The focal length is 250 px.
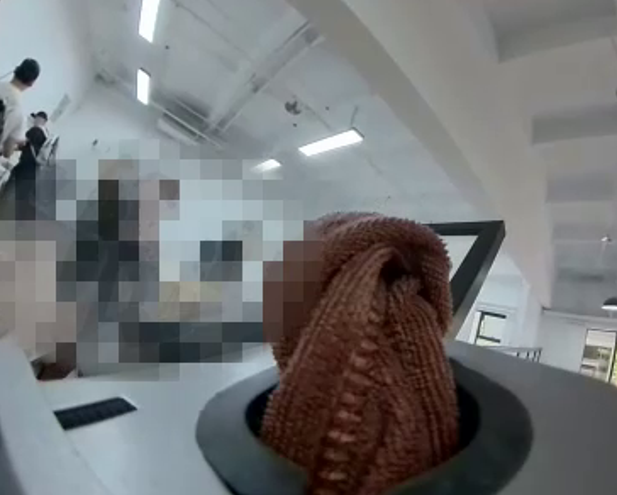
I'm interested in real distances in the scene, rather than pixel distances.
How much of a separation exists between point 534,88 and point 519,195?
1.286 m

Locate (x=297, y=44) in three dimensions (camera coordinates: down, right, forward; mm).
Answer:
(-2508, -257, 2659)

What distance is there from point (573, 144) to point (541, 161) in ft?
2.027

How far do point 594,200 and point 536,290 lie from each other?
2.042 meters

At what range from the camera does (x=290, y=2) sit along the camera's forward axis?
838mm

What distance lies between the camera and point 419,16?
978 millimetres

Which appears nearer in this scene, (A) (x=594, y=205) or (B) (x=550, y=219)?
(A) (x=594, y=205)

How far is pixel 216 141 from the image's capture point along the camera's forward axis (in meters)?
6.089

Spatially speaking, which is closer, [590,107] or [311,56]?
[590,107]

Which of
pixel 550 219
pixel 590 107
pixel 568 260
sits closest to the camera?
pixel 590 107

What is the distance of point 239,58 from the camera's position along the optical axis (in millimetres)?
3322

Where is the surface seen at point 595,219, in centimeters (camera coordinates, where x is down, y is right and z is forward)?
(-28.0, 515.0, 285.4)

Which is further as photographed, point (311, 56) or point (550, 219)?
point (550, 219)

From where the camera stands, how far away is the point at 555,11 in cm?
92.4

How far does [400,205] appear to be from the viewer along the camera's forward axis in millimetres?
6246

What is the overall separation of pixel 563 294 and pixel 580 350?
1.603m

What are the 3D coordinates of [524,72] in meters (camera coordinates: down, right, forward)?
(-1.813, 2.209, 1.668)

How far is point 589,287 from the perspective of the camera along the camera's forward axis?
4250 mm

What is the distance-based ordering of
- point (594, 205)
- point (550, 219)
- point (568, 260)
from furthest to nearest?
point (568, 260), point (550, 219), point (594, 205)

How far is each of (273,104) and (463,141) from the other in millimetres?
3870

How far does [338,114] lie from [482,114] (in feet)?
9.422

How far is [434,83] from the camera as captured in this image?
1110 mm

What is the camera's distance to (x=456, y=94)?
1.246 m
